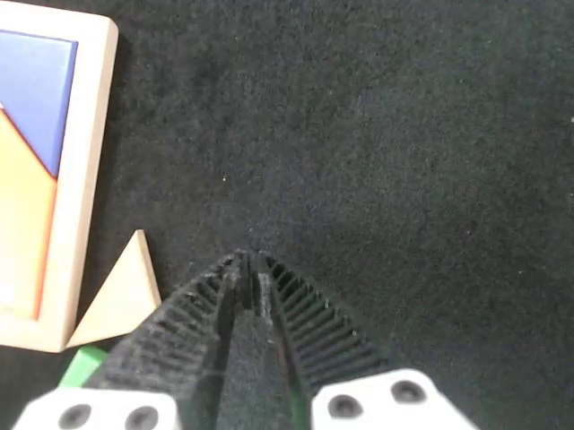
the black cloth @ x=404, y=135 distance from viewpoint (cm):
16.6
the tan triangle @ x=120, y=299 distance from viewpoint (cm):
15.8
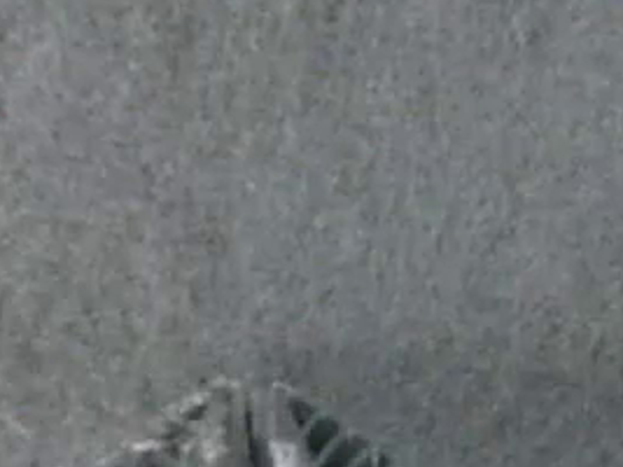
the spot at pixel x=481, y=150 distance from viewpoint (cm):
14.0
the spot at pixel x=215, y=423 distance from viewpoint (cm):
12.3
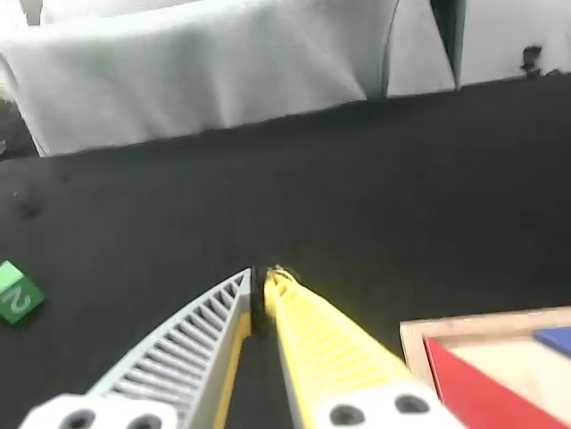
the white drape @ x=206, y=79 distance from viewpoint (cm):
42.9
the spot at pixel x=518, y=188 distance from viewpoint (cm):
28.8
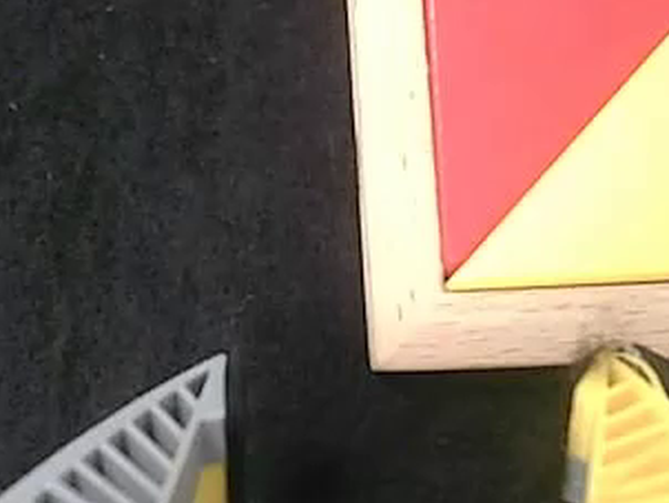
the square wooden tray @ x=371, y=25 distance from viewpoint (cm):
13.8
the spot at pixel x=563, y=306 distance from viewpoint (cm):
13.3
